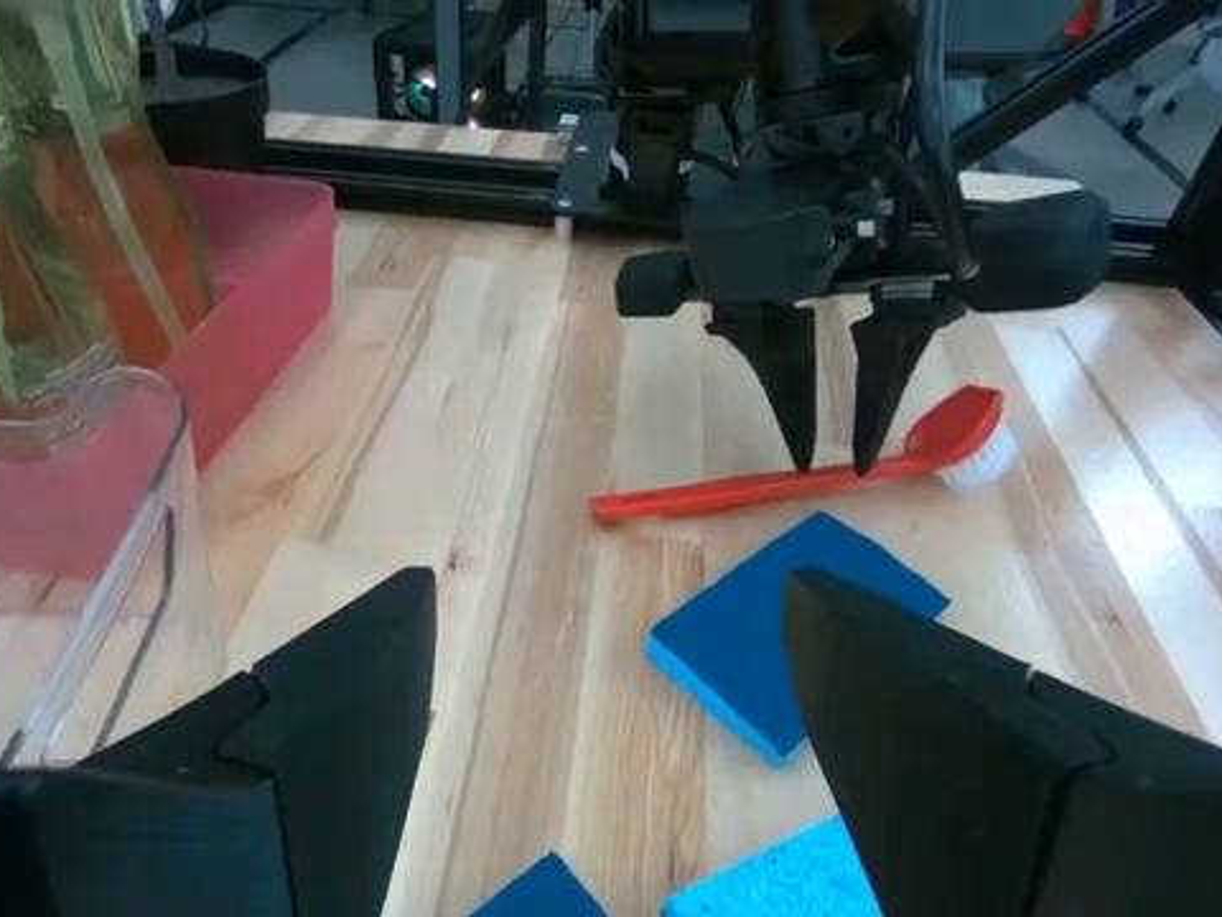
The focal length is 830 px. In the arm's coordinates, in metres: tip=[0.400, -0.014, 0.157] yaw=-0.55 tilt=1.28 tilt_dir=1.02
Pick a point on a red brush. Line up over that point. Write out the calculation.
Red brush: at (759, 487)
Going straight down, the gripper lands: below the picture
Gap right in the picture ≈ 0.084 m
Gap up in the picture ≈ 0.207 m
Picture right, in the arm's axes = (cos(yaw), sin(yaw)) = (cos(-0.55), sin(-0.55)) = (0.853, -0.523)
Picture up, in the arm's axes = (-sin(yaw), cos(yaw)) = (0.523, 0.853)
Move = gap right * picture right + gap up * picture up = 0.084 * (0.853, -0.523) + 0.207 * (0.523, 0.853) = (0.180, 0.133) m
Target = tip + move = (0.400, -0.014) + (0.180, 0.133) = (0.580, 0.119) m
Distance to move = sqrt(0.180^2 + 0.133^2) = 0.224 m
Lined up before the move (within 0.02 m)? 0.224 >= 0.02, so no
